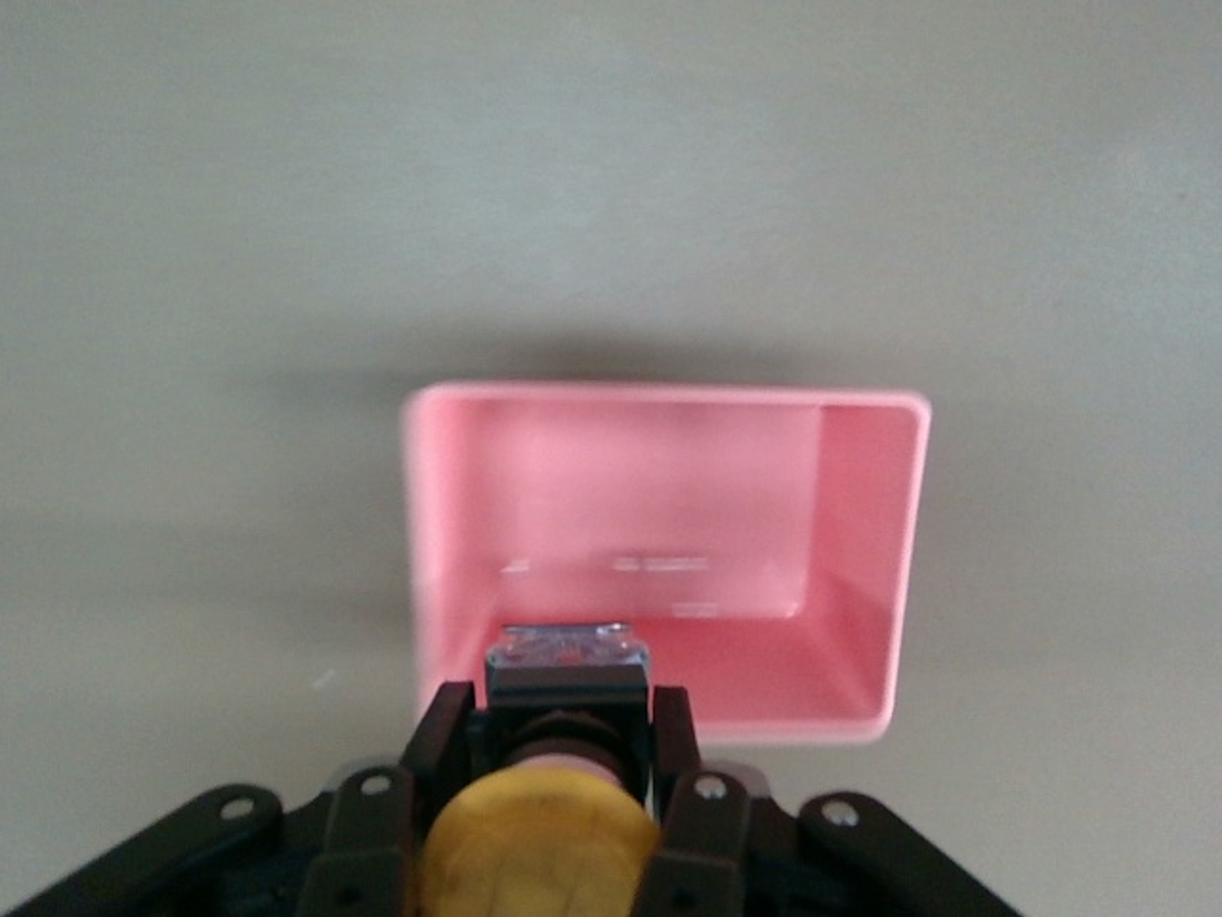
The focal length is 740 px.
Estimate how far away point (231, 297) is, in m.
0.256
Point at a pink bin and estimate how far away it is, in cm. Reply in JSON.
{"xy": [736, 524], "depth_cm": 28.5}
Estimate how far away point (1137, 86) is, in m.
0.254
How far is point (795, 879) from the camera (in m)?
0.104
